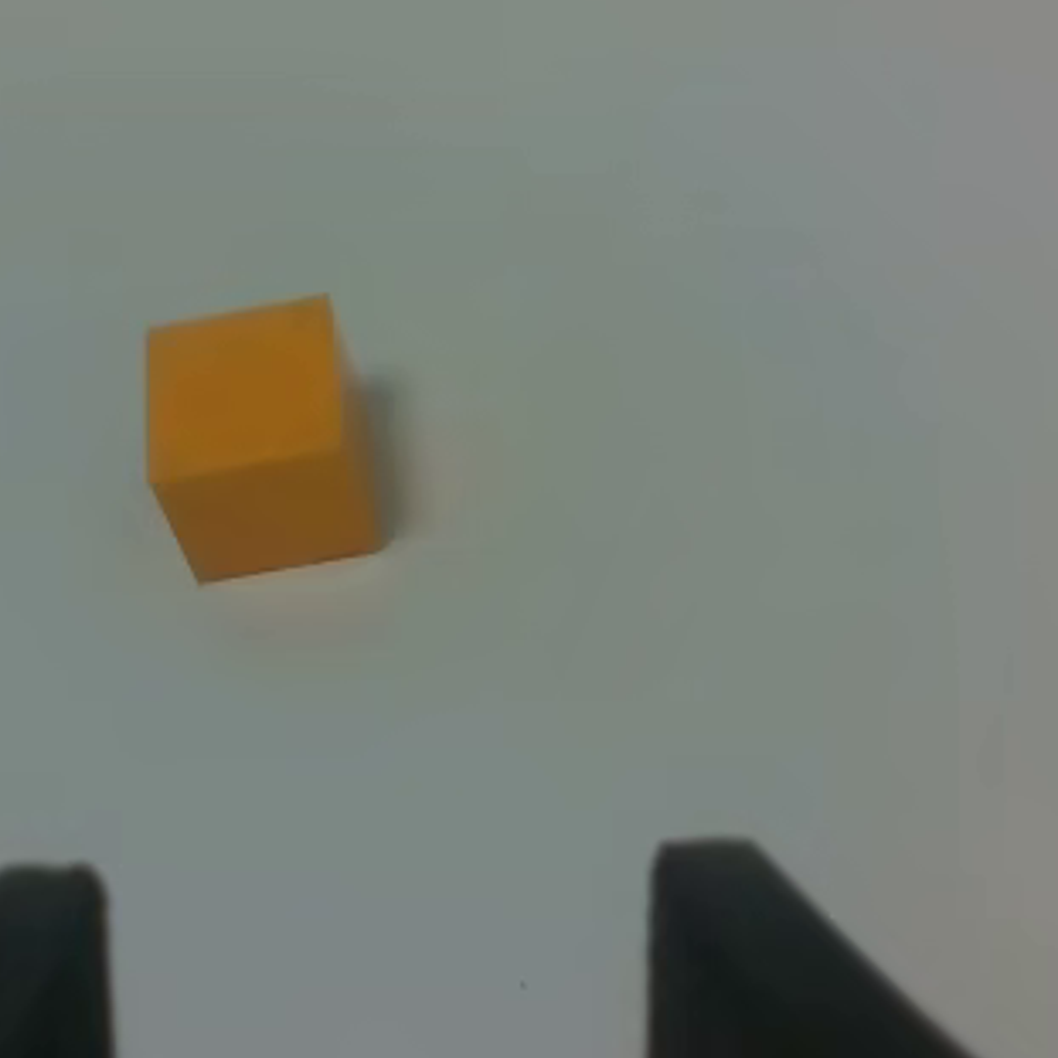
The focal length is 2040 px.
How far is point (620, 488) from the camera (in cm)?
42.8
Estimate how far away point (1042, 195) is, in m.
0.448
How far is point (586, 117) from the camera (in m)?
0.493
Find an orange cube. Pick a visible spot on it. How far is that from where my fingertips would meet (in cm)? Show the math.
Where the fingertips would meet: at (358, 967), depth ≈ 12.0 cm
Orange cube: at (260, 437), depth ≈ 40.9 cm
Ahead = object depth − fingertip depth = 40.9 − 12.0 = 28.9 cm
Right of the fingertips ≈ -0.8 cm
Down from the fingertips ≈ -3.2 cm
Straight-line distance = √(ahead² + right² + down²) = √(28.9² + (-0.8)² + (-3.2)²) = 29.1 cm
